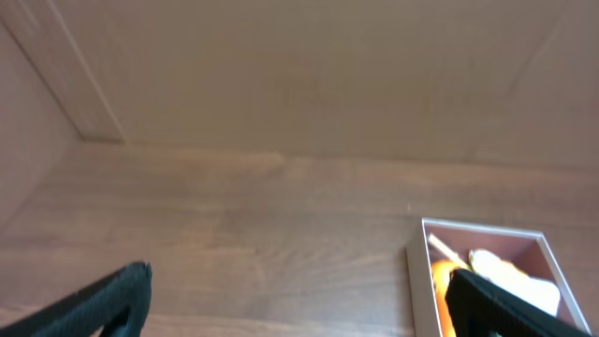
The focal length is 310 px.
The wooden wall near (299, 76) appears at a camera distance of 56.9cm.
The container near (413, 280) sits 49.9cm from the camera.
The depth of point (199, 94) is 60.8cm.
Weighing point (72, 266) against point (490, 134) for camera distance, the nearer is point (72, 266).
